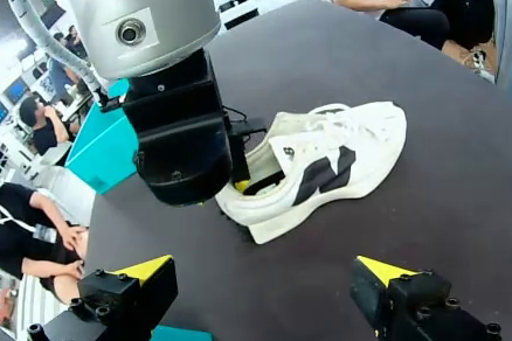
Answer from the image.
Could you tell me whether the shoe would fit into a gap 10 cm wide?
[A] Yes [B] No
[B]
Need depth of the white tongue from the camera.
[A] 50.8 cm [B] 28.7 cm
[B]
So how far is the white tongue @ <286, 146> from the shoe @ <323, 155>?
[A] 4.4 cm [B] 2.4 cm
[A]
